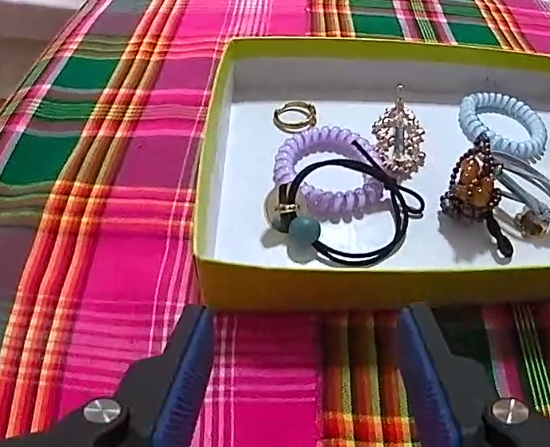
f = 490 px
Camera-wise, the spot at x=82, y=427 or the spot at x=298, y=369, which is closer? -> The spot at x=82, y=427
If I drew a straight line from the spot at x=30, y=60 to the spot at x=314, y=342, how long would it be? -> 20.3 inches
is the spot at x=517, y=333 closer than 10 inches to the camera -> Yep
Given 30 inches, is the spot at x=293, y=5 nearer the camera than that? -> Yep
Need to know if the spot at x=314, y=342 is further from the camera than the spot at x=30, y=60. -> Nope
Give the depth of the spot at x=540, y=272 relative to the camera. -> 6.5 inches
